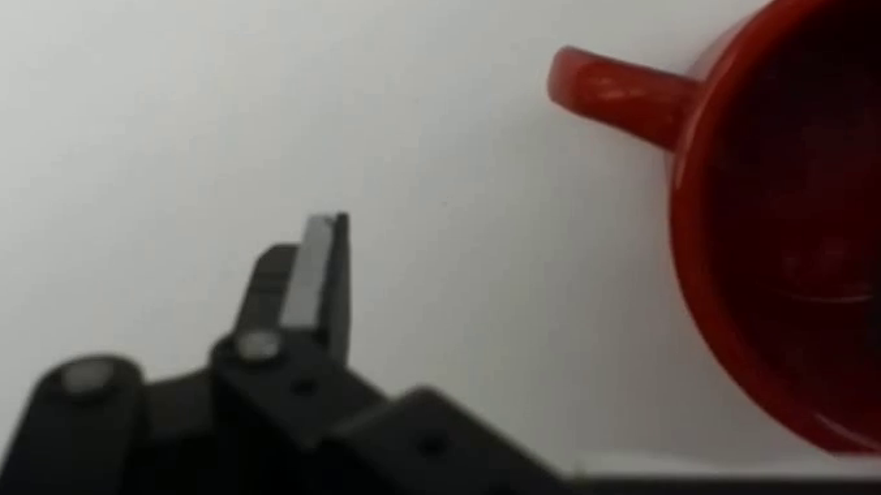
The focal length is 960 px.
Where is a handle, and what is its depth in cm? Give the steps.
Position in the image: (622, 93)
Edge pixels: (606, 126), (631, 64)
Size in the image = √((631 − 606)² + (126 − 64)²) = 67 px
Physical size ≈ 1.3 cm
Distance = focal length × physical size ÷ size in the image = 960 × 1.3 ÷ 67 = 18.6 cm
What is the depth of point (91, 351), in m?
0.275
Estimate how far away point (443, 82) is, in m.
0.249
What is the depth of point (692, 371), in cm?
24.6
